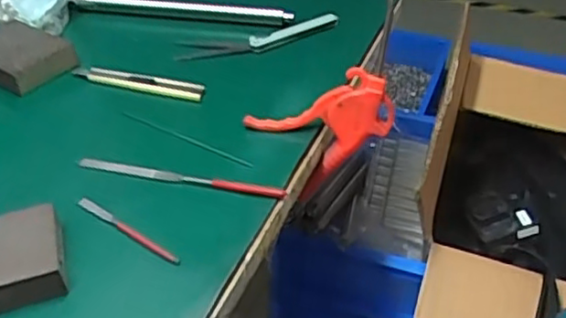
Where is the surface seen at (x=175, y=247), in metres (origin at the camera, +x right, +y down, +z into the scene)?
(-0.077, 0.063, 0.475)

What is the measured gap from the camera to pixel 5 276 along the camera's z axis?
16.98 inches

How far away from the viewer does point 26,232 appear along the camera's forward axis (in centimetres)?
46.2

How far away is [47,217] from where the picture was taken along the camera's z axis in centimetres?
47.9

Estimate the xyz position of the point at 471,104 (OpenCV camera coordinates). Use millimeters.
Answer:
(238, -68, 805)

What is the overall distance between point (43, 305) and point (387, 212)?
20.60 inches

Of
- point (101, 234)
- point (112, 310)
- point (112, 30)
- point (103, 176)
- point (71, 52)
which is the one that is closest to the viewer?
point (112, 310)

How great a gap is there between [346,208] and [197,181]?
0.36 m

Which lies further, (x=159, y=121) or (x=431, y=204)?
(x=431, y=204)

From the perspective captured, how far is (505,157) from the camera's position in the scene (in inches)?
32.24

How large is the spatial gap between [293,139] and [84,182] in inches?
6.88

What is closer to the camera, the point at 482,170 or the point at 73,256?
the point at 73,256

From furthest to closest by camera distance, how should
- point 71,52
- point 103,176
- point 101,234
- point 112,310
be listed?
point 71,52 > point 103,176 > point 101,234 > point 112,310

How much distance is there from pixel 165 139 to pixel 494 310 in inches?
14.42

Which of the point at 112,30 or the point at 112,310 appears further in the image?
the point at 112,30

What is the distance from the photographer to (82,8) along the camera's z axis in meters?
0.76

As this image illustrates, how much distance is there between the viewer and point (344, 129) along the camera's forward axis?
1.808 ft

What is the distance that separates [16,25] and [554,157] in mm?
656

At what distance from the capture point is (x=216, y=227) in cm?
49.6

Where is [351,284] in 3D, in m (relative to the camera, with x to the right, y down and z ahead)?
(0.083, 0.152, 0.792)

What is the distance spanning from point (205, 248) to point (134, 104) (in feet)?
0.65

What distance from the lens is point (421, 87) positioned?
168.5 centimetres

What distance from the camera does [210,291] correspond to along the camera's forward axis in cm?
44.2
